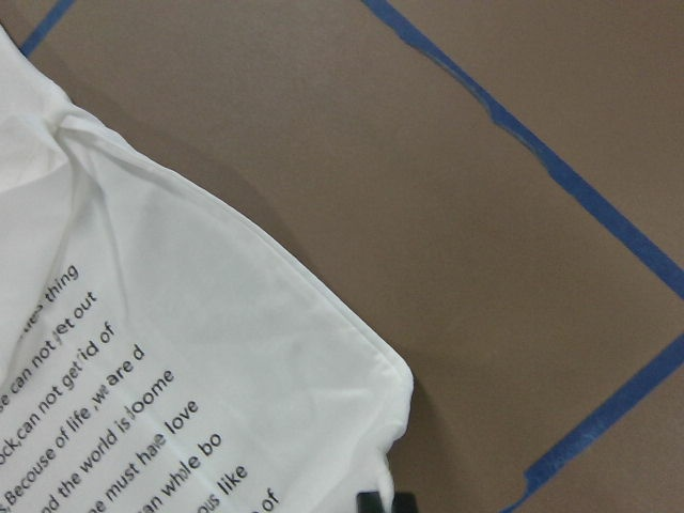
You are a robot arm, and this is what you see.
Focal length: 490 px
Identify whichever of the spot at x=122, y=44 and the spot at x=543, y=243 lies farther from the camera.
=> The spot at x=122, y=44
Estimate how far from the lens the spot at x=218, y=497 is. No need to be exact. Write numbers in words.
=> Eleven inches
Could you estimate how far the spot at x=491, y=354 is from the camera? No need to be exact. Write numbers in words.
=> Ten inches
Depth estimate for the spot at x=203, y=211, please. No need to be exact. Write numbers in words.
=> Eleven inches
